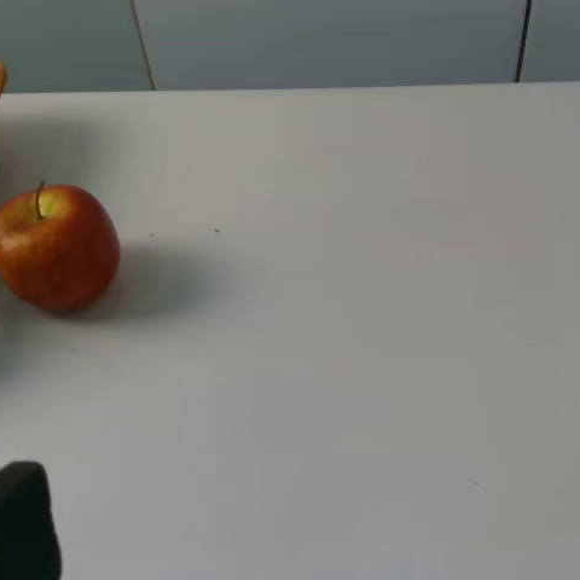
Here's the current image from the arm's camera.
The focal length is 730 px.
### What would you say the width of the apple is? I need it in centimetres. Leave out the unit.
7.8

